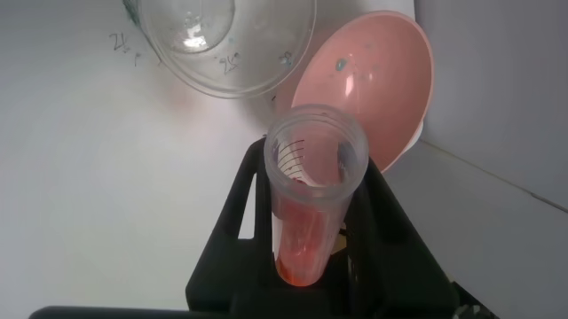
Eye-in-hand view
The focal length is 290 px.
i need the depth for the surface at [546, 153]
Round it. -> 11 in or so.
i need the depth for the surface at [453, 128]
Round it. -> 14 in or so.
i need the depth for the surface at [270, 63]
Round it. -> 10 in or so.
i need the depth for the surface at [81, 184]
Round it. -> 9 in or so.
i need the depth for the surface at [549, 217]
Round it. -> 13 in or so.
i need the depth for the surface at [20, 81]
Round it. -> 7 in or so.
